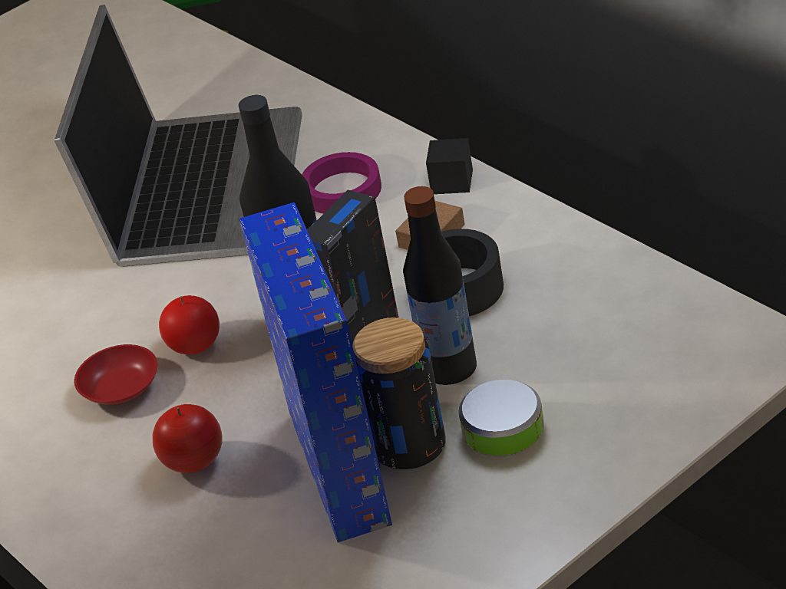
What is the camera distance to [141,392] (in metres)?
1.97

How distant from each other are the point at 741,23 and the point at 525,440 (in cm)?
58.1

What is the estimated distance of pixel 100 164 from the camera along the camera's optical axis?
2.17m

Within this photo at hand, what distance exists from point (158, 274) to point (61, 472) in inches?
13.08

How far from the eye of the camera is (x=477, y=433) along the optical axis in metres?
1.82

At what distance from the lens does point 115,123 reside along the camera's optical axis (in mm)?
2254

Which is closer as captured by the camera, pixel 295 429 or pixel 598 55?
pixel 295 429

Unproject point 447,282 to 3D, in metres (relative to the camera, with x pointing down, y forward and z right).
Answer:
(-0.012, 1.848, 0.056)

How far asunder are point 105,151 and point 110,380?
0.33 m

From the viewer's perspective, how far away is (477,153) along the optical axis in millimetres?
2644

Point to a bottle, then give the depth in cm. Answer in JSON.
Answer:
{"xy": [437, 291], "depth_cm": 185.0}

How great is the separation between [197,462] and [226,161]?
56.6cm

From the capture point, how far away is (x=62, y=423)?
6.489ft

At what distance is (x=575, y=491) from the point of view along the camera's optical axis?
5.841 ft

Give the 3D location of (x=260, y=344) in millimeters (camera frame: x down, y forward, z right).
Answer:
(57, 2031, -149)

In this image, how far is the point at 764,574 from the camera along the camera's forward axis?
264.5 centimetres

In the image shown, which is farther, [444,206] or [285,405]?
[444,206]

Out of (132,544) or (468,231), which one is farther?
(468,231)
